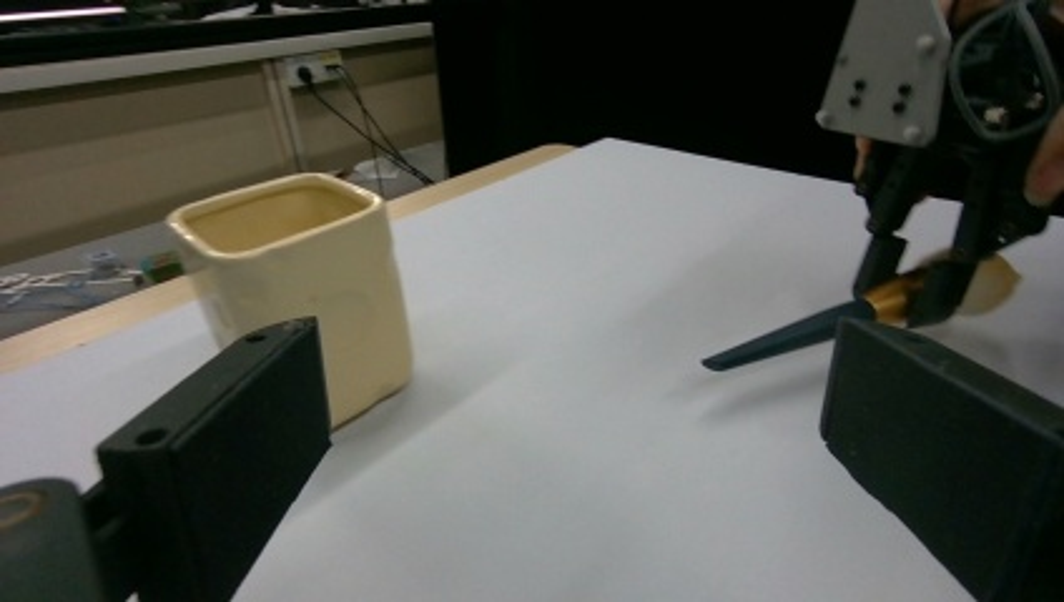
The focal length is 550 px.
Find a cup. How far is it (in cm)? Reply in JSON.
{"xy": [302, 282], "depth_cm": 22.8}
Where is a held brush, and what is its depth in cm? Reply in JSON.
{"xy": [781, 342], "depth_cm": 28.3}
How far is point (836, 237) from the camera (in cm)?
45.4
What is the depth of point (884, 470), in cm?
8.3
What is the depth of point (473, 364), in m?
0.323
